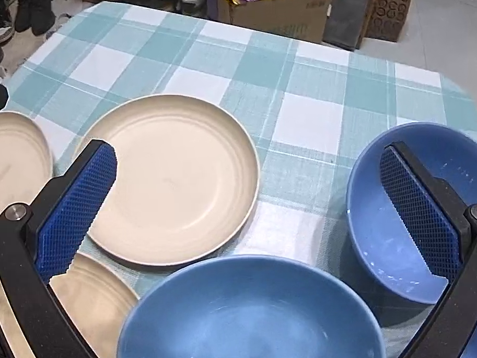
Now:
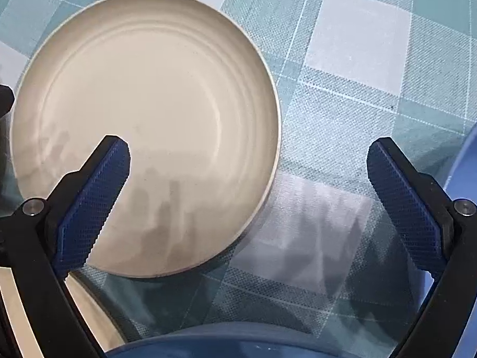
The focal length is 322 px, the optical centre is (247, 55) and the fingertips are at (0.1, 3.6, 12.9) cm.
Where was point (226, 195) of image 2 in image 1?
[225, 217]
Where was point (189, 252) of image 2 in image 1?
[198, 251]
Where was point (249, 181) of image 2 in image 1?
[240, 208]
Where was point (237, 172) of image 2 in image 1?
[231, 204]
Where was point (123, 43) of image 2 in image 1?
[152, 127]
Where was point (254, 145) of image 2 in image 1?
[243, 186]
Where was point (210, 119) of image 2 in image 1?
[213, 173]
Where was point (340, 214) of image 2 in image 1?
[303, 227]
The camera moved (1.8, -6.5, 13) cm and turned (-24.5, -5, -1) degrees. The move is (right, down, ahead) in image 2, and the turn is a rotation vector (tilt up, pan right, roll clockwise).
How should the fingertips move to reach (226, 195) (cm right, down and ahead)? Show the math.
Same point in image 1: (225, 217)
Lens distortion: too large to triangulate
Depth by eye ~ 18.9 cm
Right of the camera ~ -1.3 cm
Down from the camera ~ 8.8 cm
Offset = (right, down, depth) - fingertips = (-1.3, 8.8, 18.9) - (0.1, 3.6, 12.9) = (-1.4, 5.2, 6.0) cm
Would closing now pinch that exact spot? no
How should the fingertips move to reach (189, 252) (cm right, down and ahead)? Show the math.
Same point in image 1: (198, 251)
Lens distortion: noticeable, but triangulation still works here
Corrected for the turn = (198, 251) rotated by (24.5, 5, 1) degrees = (230, 92)
Parallax in y = 92 - 252 = -160 px
Pixels from centre = 92 - 55 = 37 px
Depth = (focal length * move down - pixels from centre * move ahead) / parallax = (322 * (-6.5) - 37 * 13) / (-160) = (-2093 - 481) / (-160) = -2574 / (-160) = 16.1 cm
Right of the camera ~ -3.4 cm
Down from the camera ~ 11.6 cm
Offset = (right, down, depth) - fingertips = (-3.4, 11.6, 16.1) - (0.1, 3.6, 12.9) = (-3.5, 8.0, 3.2) cm
Would closing now pinch that exact spot? no
